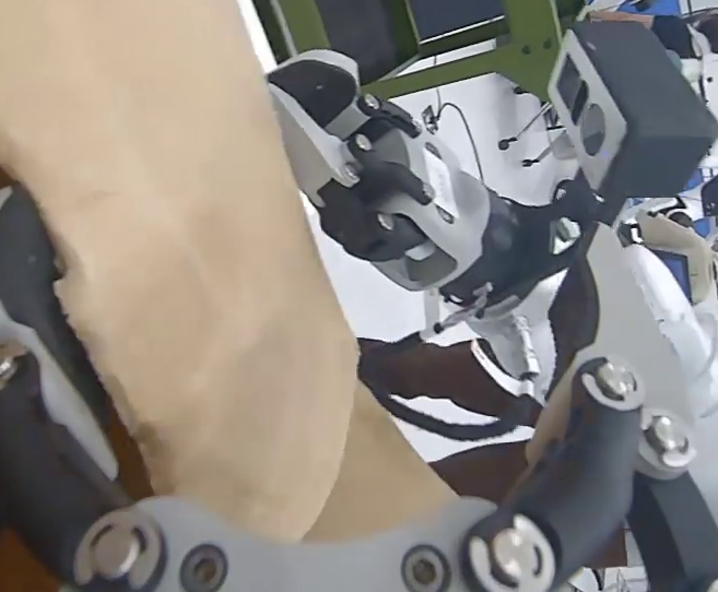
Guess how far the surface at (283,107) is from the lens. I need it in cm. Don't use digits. Nineteen centimetres
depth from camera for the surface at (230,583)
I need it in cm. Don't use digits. Six centimetres
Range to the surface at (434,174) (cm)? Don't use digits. Twenty-three centimetres
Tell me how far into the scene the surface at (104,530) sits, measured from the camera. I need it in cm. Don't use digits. Six centimetres
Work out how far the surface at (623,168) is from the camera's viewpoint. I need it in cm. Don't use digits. Seventeen centimetres
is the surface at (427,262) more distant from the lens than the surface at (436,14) No
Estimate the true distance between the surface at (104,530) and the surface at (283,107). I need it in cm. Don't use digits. Sixteen centimetres
